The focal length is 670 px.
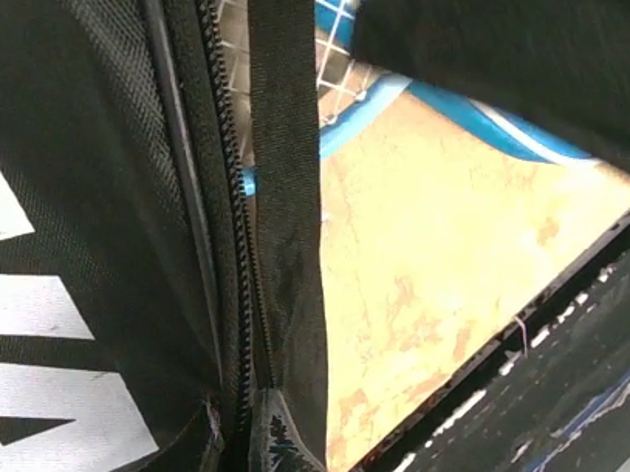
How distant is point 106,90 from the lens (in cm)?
14.4

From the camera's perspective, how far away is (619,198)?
0.291m

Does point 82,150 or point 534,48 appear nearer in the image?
point 534,48

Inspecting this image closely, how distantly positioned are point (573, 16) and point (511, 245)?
0.182 meters

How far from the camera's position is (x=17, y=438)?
0.170 meters

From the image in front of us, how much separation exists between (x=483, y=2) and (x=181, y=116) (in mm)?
70

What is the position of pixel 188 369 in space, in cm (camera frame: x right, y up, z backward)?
(-3.5, -3.6, -17.7)

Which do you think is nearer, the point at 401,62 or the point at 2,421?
the point at 401,62

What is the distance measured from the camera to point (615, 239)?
0.975 ft

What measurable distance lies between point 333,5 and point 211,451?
12.7cm

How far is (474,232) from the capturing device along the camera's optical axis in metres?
0.253

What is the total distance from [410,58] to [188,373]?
11.0 centimetres

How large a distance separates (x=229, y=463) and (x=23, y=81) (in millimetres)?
94

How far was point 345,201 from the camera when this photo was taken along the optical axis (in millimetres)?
220

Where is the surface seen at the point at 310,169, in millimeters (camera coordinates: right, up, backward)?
(-2, 18, -186)

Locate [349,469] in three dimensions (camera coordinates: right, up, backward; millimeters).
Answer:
(13, -91, -254)

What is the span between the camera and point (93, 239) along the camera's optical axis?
0.161m

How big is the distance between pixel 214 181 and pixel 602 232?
206mm

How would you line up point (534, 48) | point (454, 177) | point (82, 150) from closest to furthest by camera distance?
point (534, 48), point (82, 150), point (454, 177)

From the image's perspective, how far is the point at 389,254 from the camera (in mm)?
235

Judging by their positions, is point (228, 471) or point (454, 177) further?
point (454, 177)

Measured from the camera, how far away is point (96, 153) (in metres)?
0.151

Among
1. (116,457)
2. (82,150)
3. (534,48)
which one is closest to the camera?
(534,48)
